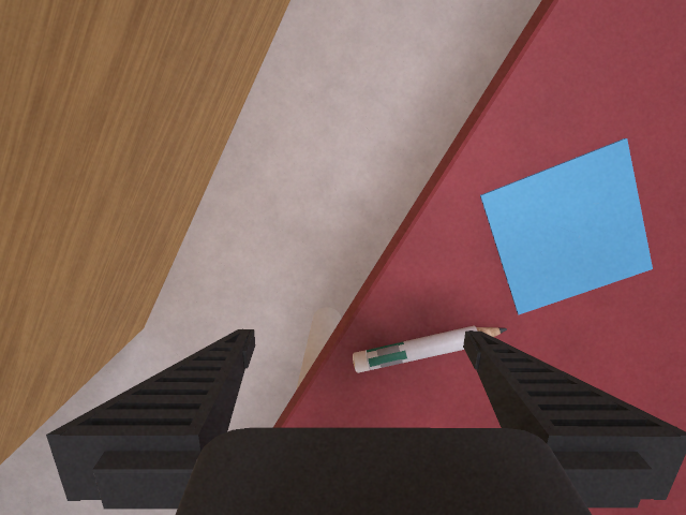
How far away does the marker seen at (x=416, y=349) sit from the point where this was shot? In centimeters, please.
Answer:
27.3 cm
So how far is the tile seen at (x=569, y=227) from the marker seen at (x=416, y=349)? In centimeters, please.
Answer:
12.6 cm
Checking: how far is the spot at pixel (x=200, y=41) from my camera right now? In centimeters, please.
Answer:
64.0 cm
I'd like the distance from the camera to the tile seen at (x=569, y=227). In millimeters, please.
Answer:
254 mm
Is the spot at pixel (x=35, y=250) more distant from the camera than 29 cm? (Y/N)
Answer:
Y
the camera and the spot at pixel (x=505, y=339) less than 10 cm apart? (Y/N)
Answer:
N
